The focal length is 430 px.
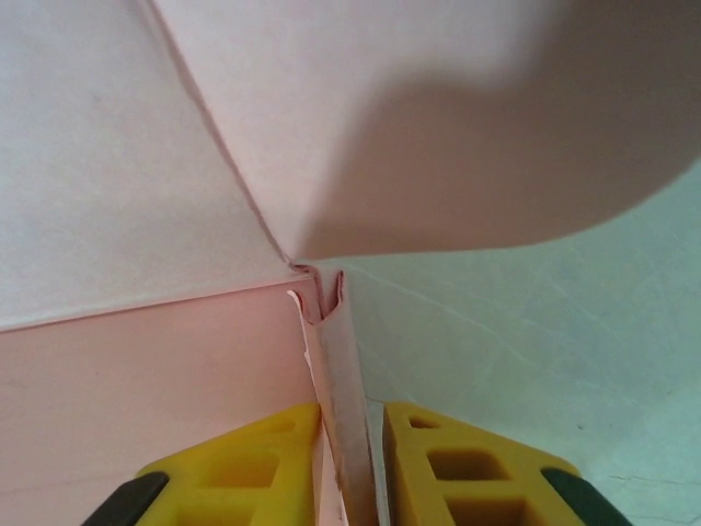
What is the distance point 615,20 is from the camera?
9.0 centimetres

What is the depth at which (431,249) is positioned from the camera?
0.10 m

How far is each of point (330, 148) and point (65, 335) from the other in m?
0.08

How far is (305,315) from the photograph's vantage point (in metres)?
0.10

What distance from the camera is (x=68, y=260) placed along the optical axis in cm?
10.5

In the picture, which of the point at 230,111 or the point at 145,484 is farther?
the point at 230,111

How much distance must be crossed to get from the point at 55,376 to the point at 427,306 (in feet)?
0.32

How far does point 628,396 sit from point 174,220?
119 millimetres

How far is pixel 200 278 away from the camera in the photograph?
105mm

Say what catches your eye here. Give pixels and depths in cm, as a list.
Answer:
- box (133, 373): 10.9 cm

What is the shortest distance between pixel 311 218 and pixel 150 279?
0.139 feet

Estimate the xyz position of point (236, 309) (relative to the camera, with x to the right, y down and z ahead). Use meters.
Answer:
(-0.027, 0.011, 0.106)

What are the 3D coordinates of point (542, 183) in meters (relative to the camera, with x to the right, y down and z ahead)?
(0.046, -0.019, 0.099)

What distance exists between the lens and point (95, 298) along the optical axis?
0.348ft

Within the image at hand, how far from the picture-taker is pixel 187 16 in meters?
0.10

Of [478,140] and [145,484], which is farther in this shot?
[478,140]

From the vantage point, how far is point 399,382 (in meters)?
0.11
